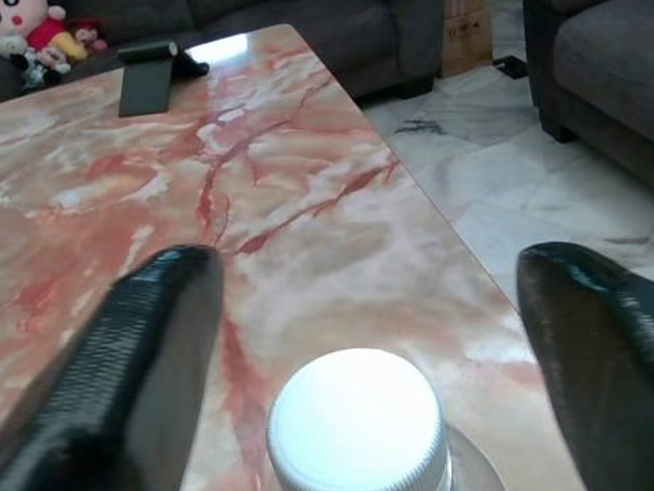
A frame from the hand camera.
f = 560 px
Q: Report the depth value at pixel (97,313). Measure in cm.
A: The camera is 7.3cm from pixel (97,313).
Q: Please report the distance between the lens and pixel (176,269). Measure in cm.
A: Around 8.7cm.
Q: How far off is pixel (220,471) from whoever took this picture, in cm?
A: 24.8cm.
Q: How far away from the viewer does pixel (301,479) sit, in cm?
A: The depth is 8.6cm.
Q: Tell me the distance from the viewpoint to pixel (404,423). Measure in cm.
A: That's 8.8cm.
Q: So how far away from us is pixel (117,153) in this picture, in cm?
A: Roughly 55.1cm.
